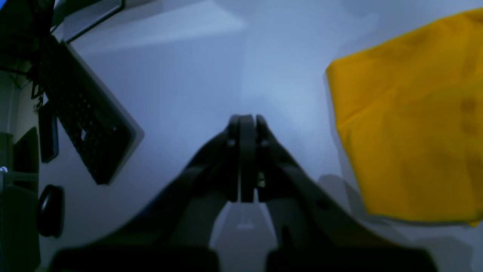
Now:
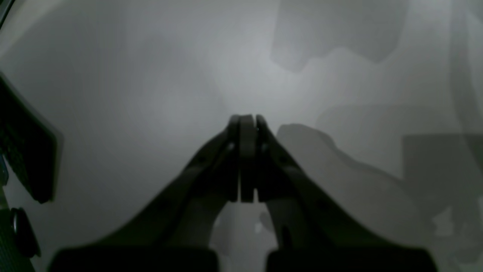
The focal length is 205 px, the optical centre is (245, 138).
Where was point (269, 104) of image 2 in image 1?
[332, 147]
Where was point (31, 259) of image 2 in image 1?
[45, 237]
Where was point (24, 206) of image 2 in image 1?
[65, 185]
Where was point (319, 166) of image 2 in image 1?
[363, 199]
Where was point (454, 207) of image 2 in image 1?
[460, 245]
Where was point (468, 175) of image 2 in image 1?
[471, 223]
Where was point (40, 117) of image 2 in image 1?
[124, 114]
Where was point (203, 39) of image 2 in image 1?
[289, 93]
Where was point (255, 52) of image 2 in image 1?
[328, 111]
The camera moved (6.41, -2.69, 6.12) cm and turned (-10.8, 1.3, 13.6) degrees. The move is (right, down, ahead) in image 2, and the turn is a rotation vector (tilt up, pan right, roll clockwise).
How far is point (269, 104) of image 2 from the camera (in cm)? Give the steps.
Match in image 1: (332, 147)
Lens distortion: small
Without the rotation = (332, 147) rotated by (10.8, -1.3, -13.6) degrees = (323, 88)
Shift in x = 323 - 269 = 54 px
Pixels from centre = 323 - 245 = 78 px
Depth = (focal length * move right - pixels from centre * move ahead) / shift = (205 * 6.41 - 78 * 6.12) / 54 = (1314.05 - 477.36) / 54 = 836.69 / 54 = 15.5 cm
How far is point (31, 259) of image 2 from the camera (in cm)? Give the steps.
Match in image 1: (45, 237)
Lens distortion: too large to triangulate
Depth by eye ~ 47.2 cm
